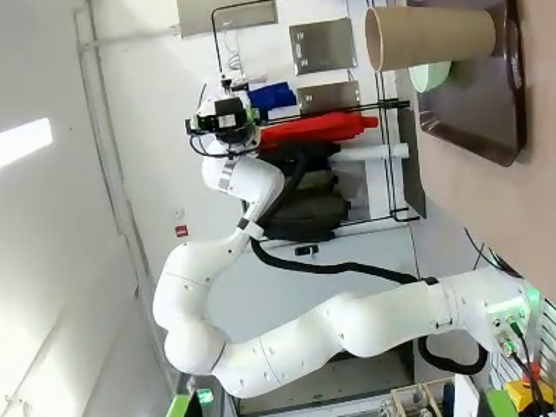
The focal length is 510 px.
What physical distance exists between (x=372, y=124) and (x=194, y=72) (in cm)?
160.1

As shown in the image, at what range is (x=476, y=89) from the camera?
2.302ft

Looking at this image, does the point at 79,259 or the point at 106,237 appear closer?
the point at 79,259

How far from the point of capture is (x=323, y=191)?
14.035ft

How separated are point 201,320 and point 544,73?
0.712 m

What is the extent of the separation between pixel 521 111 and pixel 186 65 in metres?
4.073

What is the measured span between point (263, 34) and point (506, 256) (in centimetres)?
391.0

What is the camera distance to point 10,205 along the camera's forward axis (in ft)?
8.306

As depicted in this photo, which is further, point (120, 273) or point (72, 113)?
point (120, 273)

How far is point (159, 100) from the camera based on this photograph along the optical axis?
438.4 cm

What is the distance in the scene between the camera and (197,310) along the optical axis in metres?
0.940

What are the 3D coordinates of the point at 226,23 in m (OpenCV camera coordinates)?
(-0.463, -1.610, 4.230)

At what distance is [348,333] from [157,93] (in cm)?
388.1

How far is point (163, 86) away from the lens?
171.54 inches

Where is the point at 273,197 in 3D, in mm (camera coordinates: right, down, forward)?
(-10, -23, 1046)

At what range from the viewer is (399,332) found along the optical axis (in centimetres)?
89.7

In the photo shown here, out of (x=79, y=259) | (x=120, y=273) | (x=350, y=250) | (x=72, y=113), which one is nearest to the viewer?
(x=79, y=259)

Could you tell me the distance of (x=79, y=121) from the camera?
3870mm

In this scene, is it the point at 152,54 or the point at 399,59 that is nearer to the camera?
the point at 399,59

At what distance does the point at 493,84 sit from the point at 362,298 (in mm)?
470

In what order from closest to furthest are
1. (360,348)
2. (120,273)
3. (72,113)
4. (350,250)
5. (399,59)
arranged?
1. (399,59)
2. (360,348)
3. (72,113)
4. (120,273)
5. (350,250)

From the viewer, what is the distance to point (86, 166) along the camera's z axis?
3.859 meters

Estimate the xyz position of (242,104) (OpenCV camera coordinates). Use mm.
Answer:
(-69, -198, 956)
